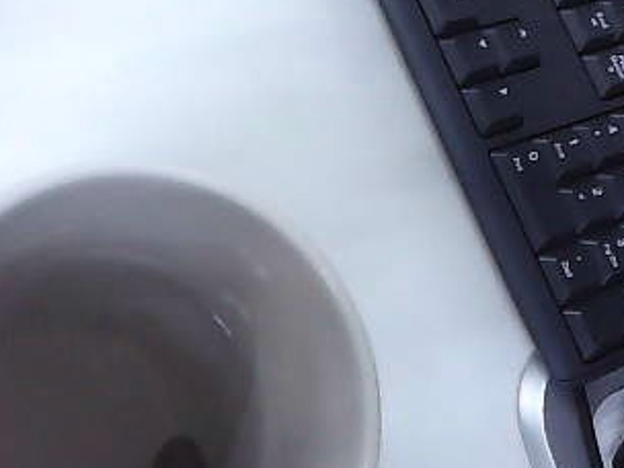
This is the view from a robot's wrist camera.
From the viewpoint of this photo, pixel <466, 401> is 0.32 metres away.
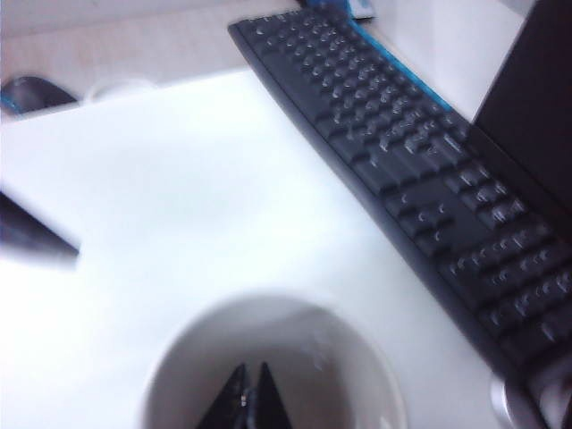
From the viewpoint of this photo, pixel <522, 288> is 0.27 metres away.
